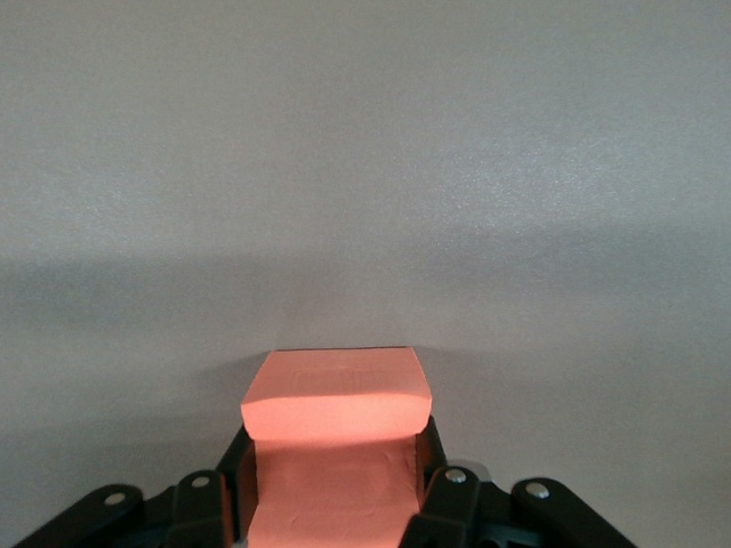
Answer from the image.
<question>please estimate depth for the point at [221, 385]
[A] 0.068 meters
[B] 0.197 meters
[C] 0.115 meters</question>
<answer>B</answer>
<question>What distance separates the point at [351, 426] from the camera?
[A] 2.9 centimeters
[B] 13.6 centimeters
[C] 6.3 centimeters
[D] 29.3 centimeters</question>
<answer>B</answer>
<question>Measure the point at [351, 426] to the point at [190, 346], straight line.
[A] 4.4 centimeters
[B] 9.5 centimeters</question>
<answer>B</answer>
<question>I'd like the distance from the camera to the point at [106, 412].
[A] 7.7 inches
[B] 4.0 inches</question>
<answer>A</answer>
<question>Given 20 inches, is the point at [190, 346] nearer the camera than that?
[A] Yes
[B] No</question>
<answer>A</answer>
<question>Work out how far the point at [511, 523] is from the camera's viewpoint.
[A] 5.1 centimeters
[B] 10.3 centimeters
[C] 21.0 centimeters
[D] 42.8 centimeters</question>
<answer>B</answer>
